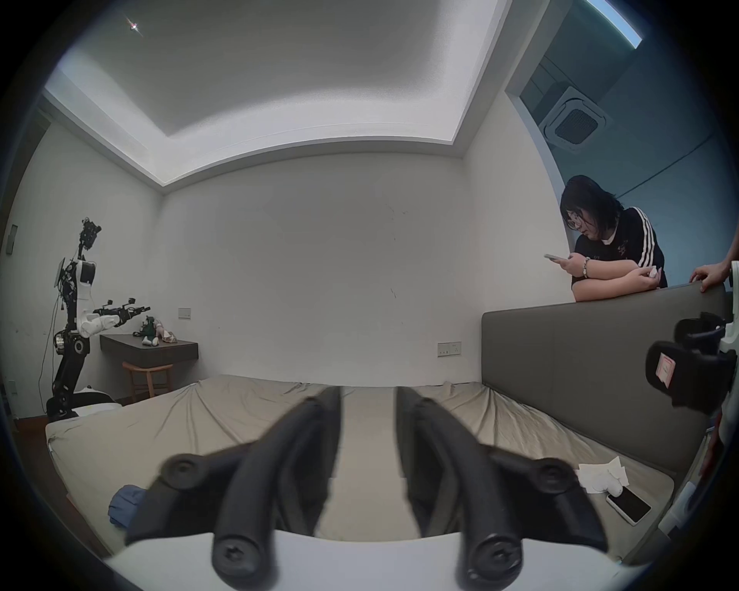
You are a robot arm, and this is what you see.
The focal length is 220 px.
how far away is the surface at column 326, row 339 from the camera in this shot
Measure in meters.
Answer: 1.47 m
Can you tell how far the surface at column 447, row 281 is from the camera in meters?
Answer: 1.51 m
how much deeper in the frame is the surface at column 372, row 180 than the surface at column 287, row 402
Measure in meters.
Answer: 0.53 m
